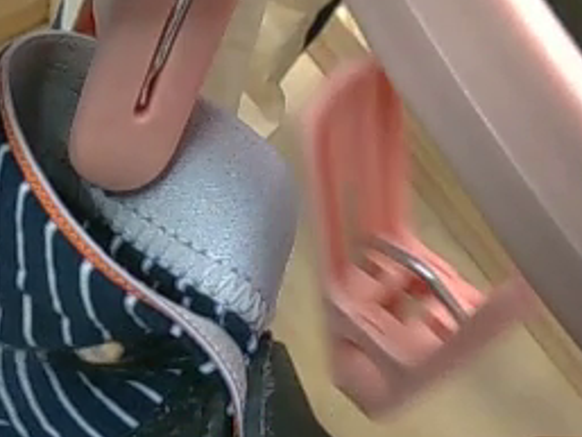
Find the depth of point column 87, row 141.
Around 12.8 cm.
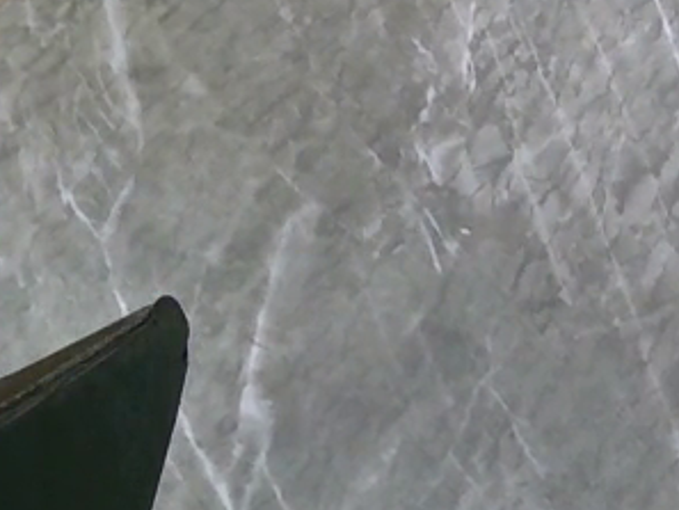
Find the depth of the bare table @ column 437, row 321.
Around 40.1 cm.
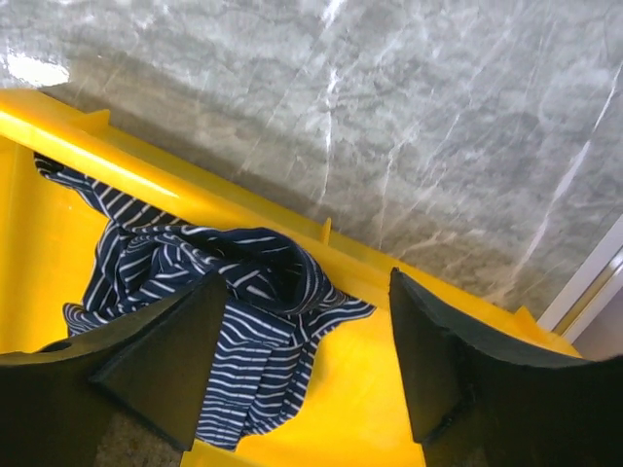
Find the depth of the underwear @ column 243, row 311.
Around 19.4 cm.
